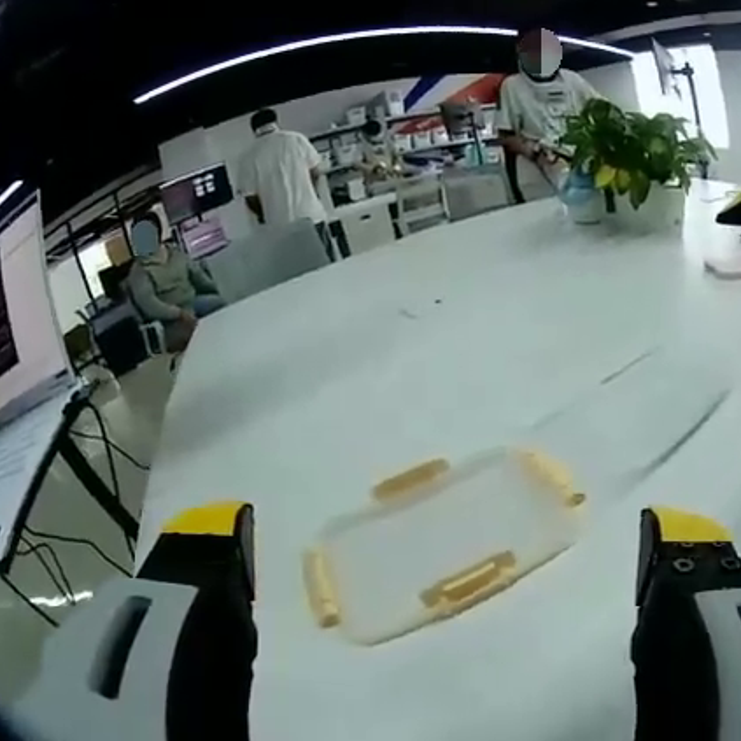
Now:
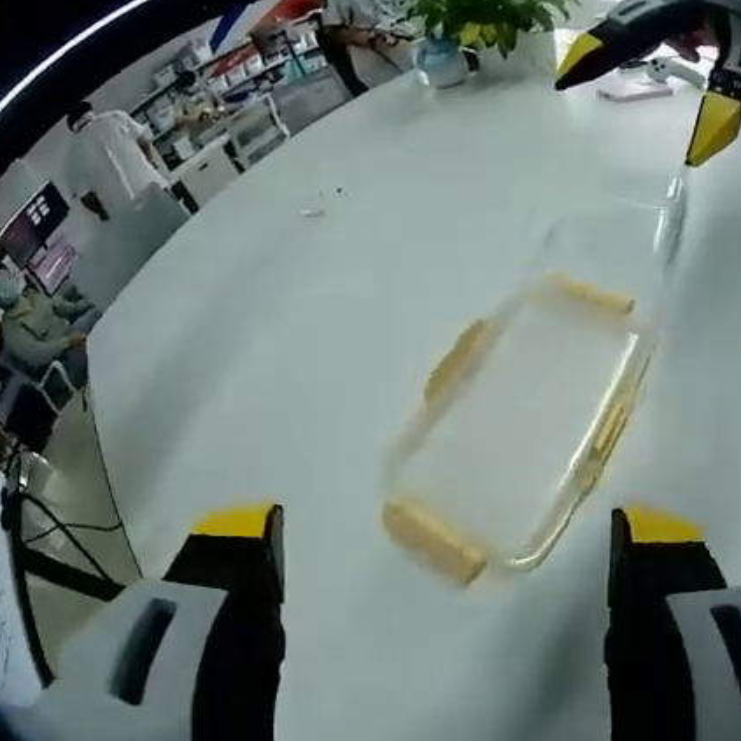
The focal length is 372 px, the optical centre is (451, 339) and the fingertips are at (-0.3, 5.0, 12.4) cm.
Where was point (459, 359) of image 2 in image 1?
[416, 481]
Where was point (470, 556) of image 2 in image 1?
[327, 607]
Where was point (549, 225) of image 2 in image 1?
[564, 403]
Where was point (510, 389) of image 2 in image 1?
[438, 522]
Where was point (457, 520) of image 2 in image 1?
[343, 585]
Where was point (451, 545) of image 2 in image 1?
[321, 595]
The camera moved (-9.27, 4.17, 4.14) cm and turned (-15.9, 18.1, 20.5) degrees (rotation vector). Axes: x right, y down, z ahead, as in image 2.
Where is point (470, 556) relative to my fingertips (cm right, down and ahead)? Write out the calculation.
In image 1: (327, 607)
Lens distortion: significant, but it mostly cancels in the depth
Without the rotation = (327, 607) rotated by (15.9, -18.1, -20.5) degrees = (300, 538)
Shift in x = 300 − 470 = -170 px
Pixels from centre = 300 − 451 = -151 px
Depth = (focal length × move right − pixels from centre × move ahead) / shift = (372 × (-9.27) − (-151) × 4.14) / (-170) = (-3448.44 − (-625.14)) / (-170) = -2823.3 / (-170) = 16.6 cm
Right of the camera ≈ 1.0 cm
Down from the camera ≈ 11.0 cm
Offset = (right, down, depth) − fingertips = (1.0, 11.0, 16.6) − (-0.3, 5.0, 12.4) = (1.3, 6.0, 4.2) cm
Between the fingers? no
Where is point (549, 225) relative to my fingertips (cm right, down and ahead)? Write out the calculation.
In image 1: (564, 403)
Lens distortion: small
Without the rotation = (564, 403) rotated by (15.9, -18.1, -20.5) degrees = (441, 279)
Shift in x = 441 − 549 = -108 px
Pixels from centre = 441 − 451 = -10 px
Depth = (focal length × move right − pixels from centre × move ahead) / shift = (372 × (-9.27) − (-10) × 4.14) / (-108) = (-3448.44 − (-41.4)) / (-108) = -3407.04 / (-108) = 31.5 cm
Right of the camera ≈ 8.8 cm
Down from the camera ≈ -10.3 cm
Offset = (right, down, depth) − fingertips = (8.8, -10.3, 31.5) − (-0.3, 5.0, 12.4) = (9.1, -15.3, 19.1) cm
Between the fingers? no
